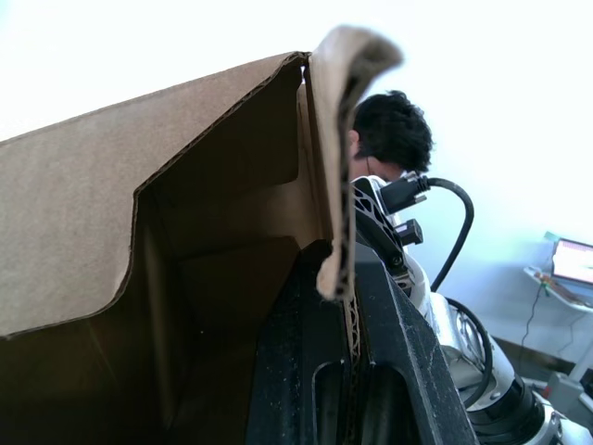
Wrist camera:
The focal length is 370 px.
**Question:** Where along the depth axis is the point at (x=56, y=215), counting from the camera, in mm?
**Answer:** Approx. 64mm

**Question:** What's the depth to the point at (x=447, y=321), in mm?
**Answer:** Approx. 270mm

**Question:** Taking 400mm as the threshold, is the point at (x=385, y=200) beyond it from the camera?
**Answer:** Nope

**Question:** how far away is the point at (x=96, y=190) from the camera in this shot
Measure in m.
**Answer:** Approx. 0.064m

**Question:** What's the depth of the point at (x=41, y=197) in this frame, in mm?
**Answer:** Approx. 67mm

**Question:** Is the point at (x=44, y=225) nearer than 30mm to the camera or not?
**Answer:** Nope

